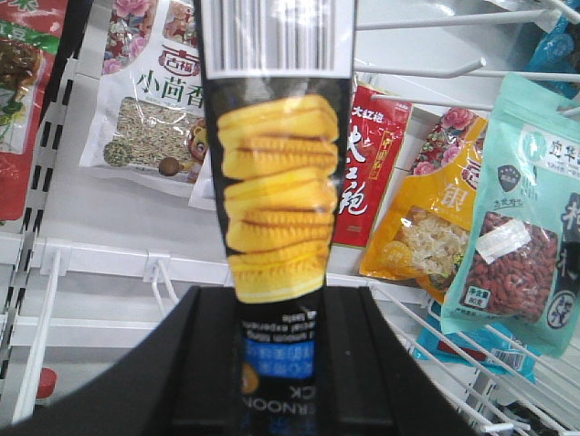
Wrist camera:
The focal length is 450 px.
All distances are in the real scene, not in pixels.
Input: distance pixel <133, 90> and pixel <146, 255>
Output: roughly 0.195 metres
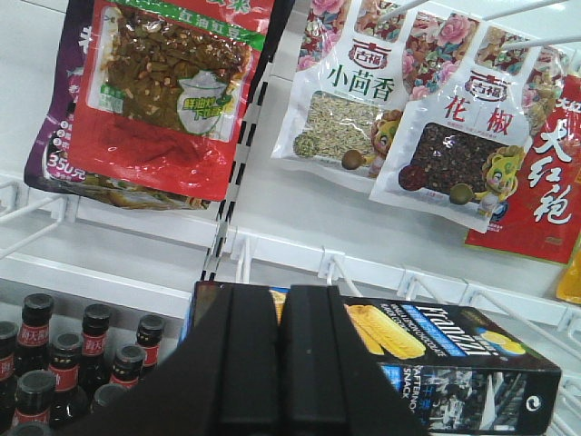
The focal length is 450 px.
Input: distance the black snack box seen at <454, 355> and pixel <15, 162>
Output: roughly 0.474 metres
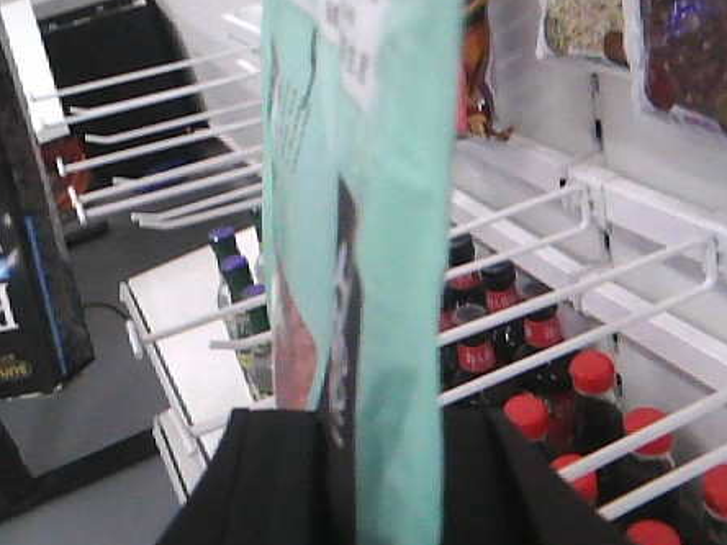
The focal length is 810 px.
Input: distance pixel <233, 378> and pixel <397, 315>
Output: roughly 0.995 metres
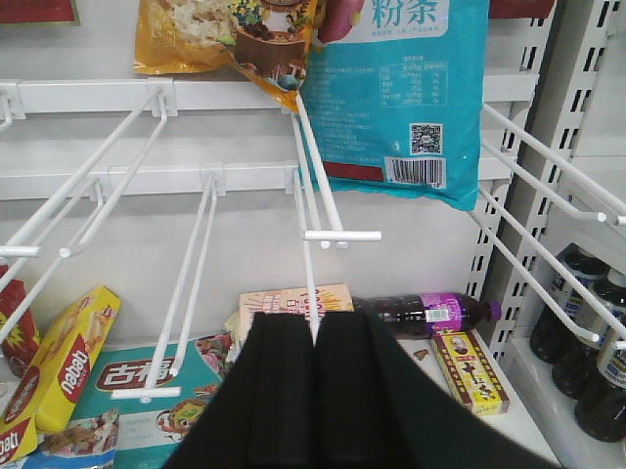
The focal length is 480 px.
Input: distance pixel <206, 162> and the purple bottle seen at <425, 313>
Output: roughly 0.360 metres
